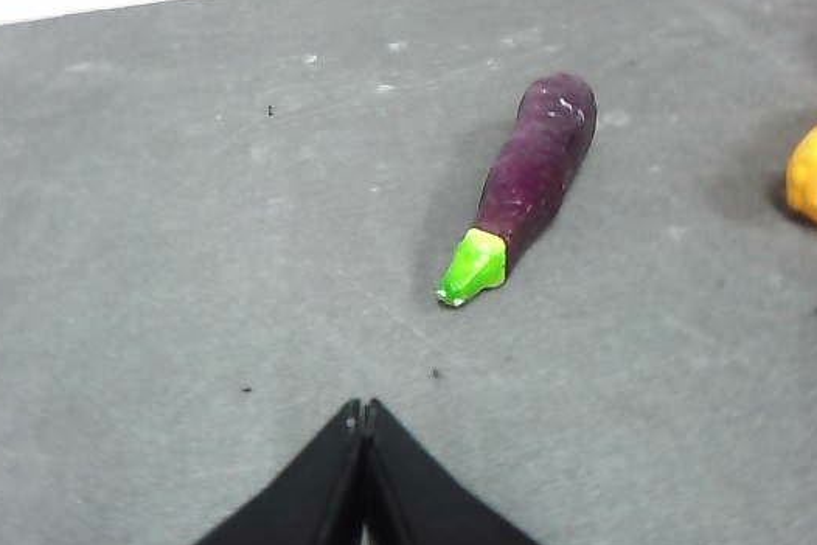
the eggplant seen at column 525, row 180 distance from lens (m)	0.313
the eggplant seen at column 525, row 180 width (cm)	3.6
